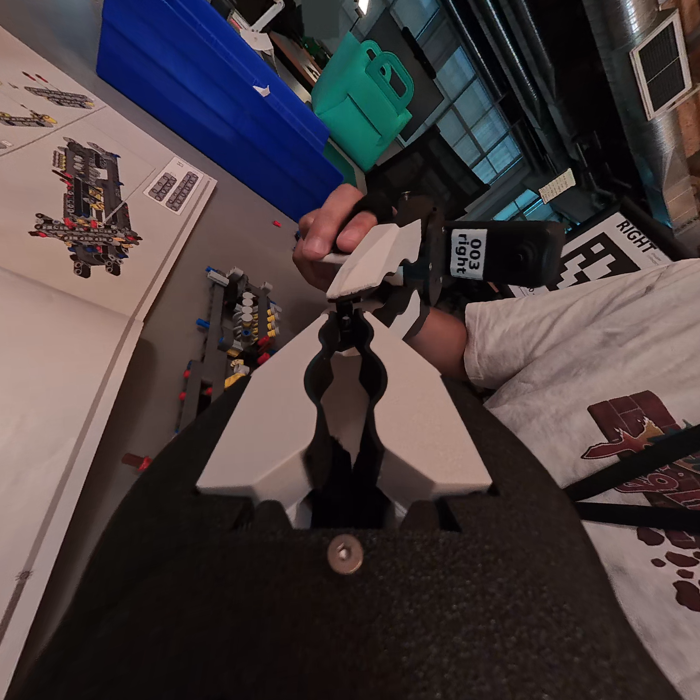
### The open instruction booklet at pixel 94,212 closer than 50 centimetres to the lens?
yes

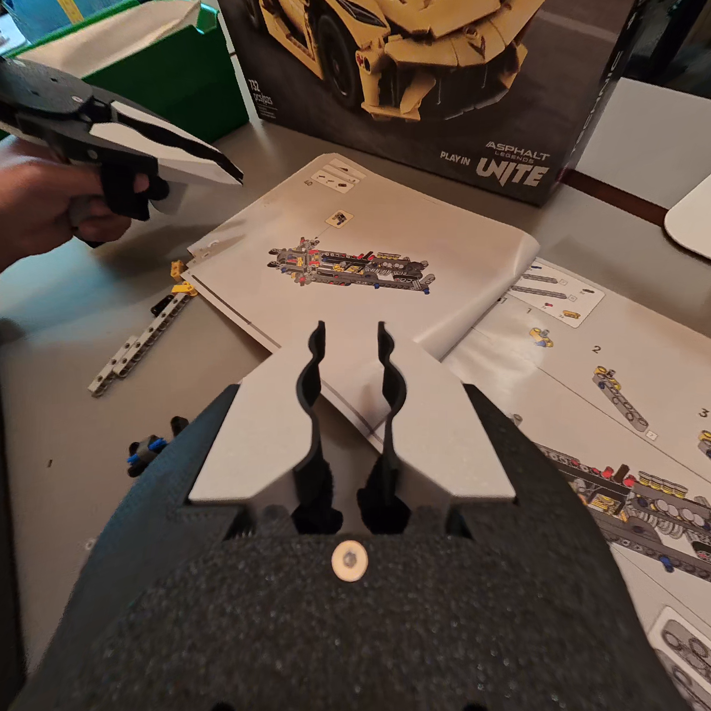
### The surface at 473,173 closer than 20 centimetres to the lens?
no

